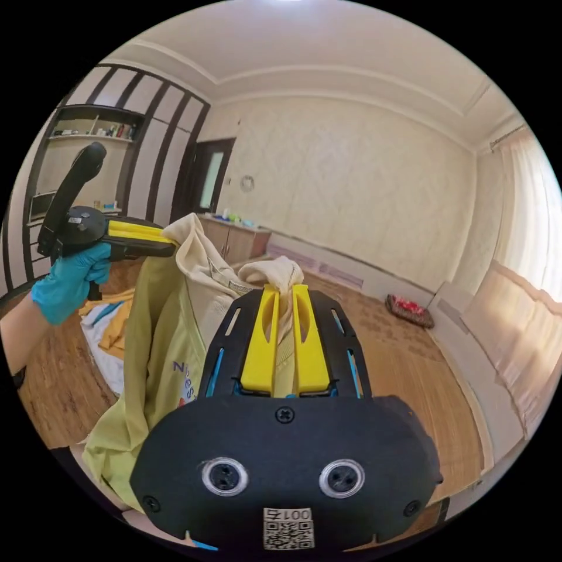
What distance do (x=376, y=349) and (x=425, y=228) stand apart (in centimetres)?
187.6

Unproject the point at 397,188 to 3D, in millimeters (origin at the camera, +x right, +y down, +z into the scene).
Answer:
(1518, -1292, 1647)

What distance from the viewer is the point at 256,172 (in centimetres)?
224.7

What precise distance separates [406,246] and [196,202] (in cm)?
372.2

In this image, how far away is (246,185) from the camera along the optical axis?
7.742 feet

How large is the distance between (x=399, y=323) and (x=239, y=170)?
321.7cm

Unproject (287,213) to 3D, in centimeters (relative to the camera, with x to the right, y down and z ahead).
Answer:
(5.5, -105.4, 227.6)

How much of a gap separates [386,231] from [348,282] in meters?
0.88

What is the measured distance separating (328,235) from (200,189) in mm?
2625

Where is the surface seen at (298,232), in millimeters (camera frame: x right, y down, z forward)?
(223, -769, 2295)

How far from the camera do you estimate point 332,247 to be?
218.7cm

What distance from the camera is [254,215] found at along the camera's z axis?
245.2cm

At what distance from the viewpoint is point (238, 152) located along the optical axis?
2.23m

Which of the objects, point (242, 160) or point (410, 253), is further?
point (242, 160)

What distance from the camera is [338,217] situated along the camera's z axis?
2.05 m

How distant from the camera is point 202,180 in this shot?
2626mm

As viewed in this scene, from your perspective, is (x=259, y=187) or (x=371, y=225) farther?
(x=259, y=187)

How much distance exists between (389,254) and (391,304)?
2.189 ft

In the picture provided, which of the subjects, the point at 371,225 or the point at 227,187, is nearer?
the point at 371,225

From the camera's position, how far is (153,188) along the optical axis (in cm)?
215.2

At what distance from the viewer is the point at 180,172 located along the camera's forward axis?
2481 millimetres
